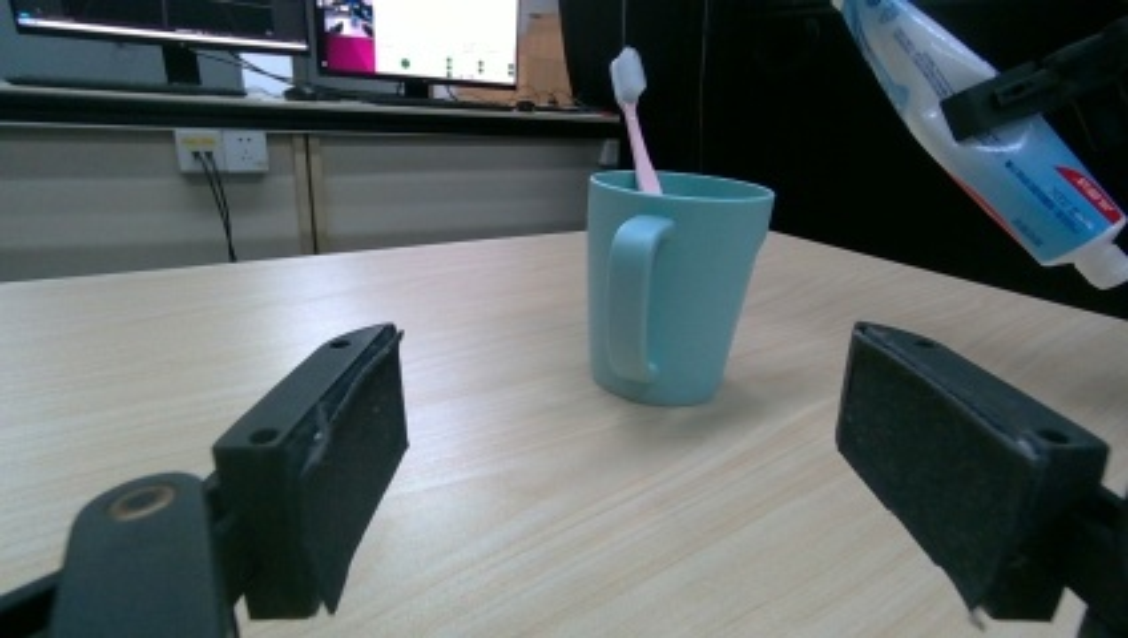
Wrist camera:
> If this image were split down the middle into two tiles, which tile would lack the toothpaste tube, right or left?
Left
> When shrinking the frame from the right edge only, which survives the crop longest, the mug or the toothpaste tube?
The mug
